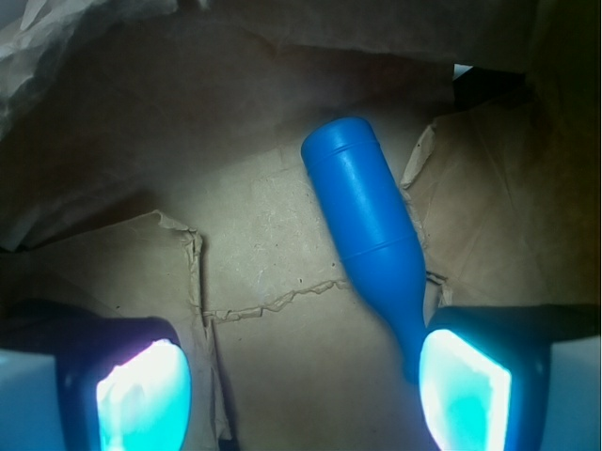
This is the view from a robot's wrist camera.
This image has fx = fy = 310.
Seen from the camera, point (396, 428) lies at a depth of 13 cm.
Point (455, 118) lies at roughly 14 cm from the camera.
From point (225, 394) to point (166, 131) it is 12 cm.
